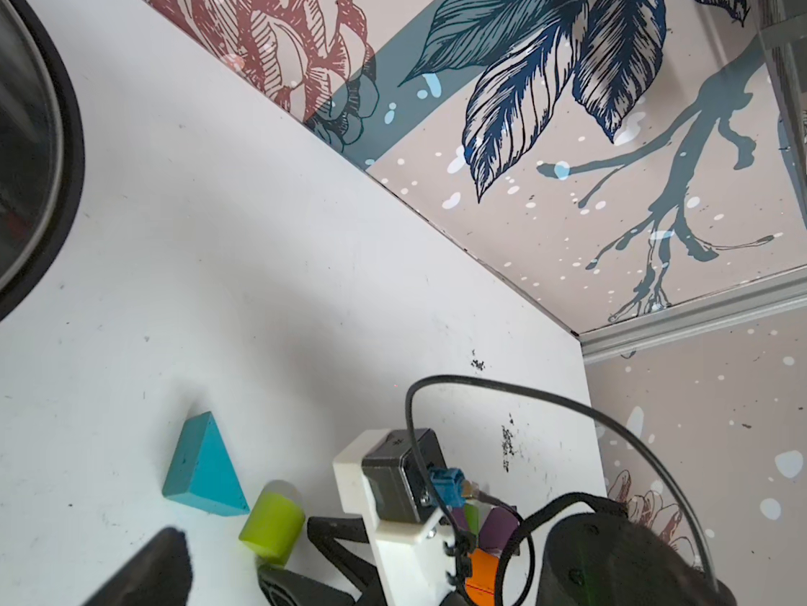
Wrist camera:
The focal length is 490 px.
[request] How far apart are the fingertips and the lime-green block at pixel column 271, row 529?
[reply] 23.8 cm
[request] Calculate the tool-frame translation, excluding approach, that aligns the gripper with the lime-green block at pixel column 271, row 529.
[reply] left: 7.9 cm, then down: 17.8 cm
